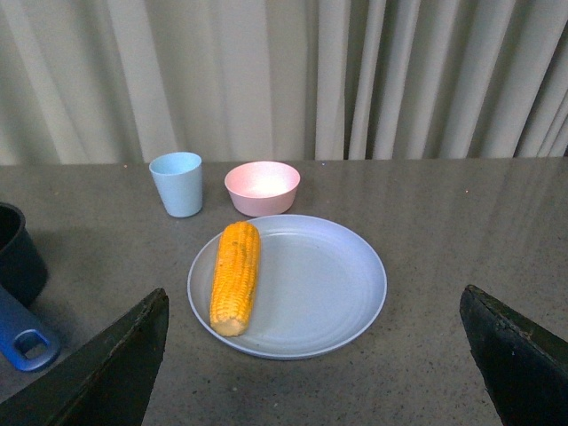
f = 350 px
depth from camera for the surface at (136, 45)
[A] 86.0cm
[B] 59.1cm
[C] 40.6cm
[D] 27.9cm
B
Check whether the distance from the camera to the surface at (255, 151) exceeds 100cm.
[A] Yes
[B] No
B
Estimate depth: the surface at (218, 171).
[A] 68.5cm
[B] 191.4cm
[C] 114.5cm
[D] 41.0cm
A
Depth of the surface at (138, 335) from the viewer?
[A] 8.1cm
[B] 4.8cm
[C] 2.8cm
[D] 1.7cm
A
please estimate depth for the surface at (209, 81)
[A] 32.4cm
[B] 65.2cm
B
Distance, the surface at (491, 183) to the surface at (218, 171)?
[A] 50.6cm
[B] 29.9cm
A
how far is the surface at (90, 129) from the surface at (209, 81) in real life
[A] 49.7cm
[B] 25.3cm
B
